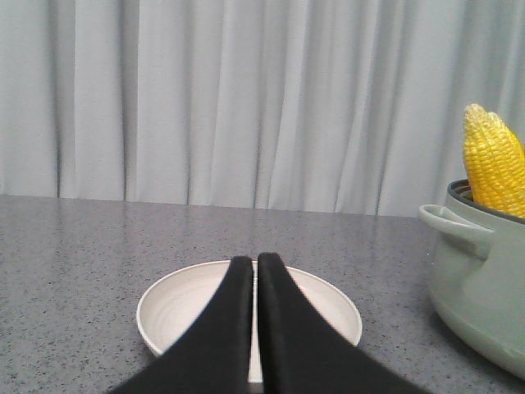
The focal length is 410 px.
(1) Suppose the picture is shown in a mirror. Does the cream plate at (174, 301) then appear on the left?
Solution: no
(2) If the robot grabbed at the view's centre and missed the cream plate at (174, 301), which way should the next attempt move, left or right?
Solution: left
